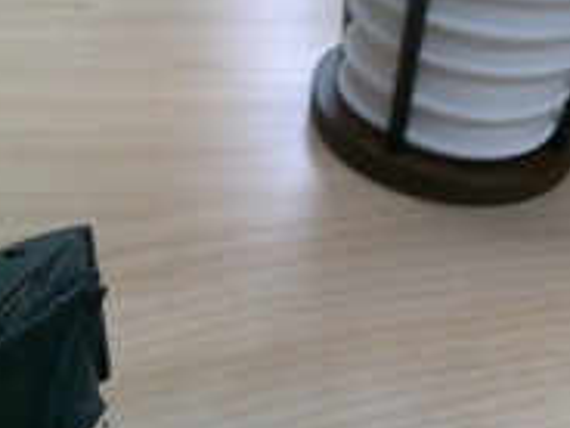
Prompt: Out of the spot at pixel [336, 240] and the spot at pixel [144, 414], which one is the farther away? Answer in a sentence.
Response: The spot at pixel [336, 240] is the more distant one.

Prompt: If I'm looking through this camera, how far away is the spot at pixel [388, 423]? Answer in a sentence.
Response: I'd say 0.163 m.

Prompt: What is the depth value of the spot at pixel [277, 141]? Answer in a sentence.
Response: I'd say 0.250 m.

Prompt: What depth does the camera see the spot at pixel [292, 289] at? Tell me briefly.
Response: Close to 0.195 m.

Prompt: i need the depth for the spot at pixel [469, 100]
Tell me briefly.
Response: Roughly 0.214 m.

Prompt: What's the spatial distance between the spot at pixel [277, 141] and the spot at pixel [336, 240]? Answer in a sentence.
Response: My estimate is 0.055 m.

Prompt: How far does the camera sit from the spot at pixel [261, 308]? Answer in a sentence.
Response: It's about 0.188 m away.

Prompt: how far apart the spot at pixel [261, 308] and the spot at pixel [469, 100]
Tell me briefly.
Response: Roughly 0.095 m.

